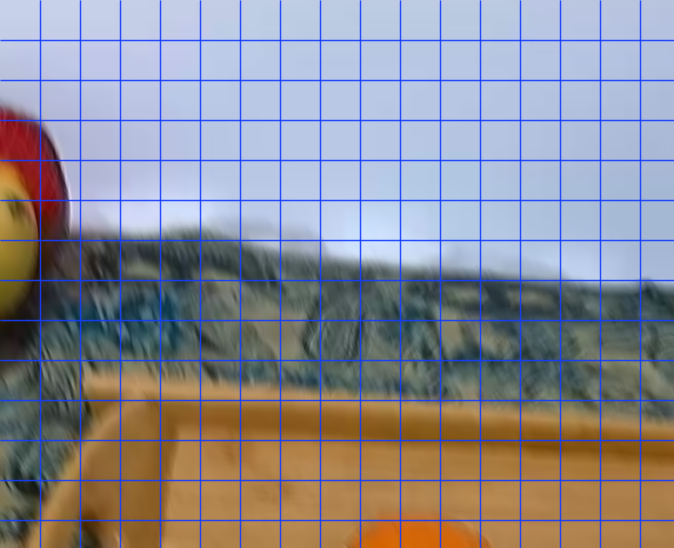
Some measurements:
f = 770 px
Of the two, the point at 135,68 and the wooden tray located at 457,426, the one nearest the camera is the wooden tray located at 457,426.
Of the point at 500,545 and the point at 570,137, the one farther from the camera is the point at 570,137.
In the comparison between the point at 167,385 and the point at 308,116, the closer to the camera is the point at 167,385.
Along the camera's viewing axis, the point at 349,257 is 616 mm out.
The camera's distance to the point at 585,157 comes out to 593 mm.
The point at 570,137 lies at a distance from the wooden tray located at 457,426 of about 341 mm.
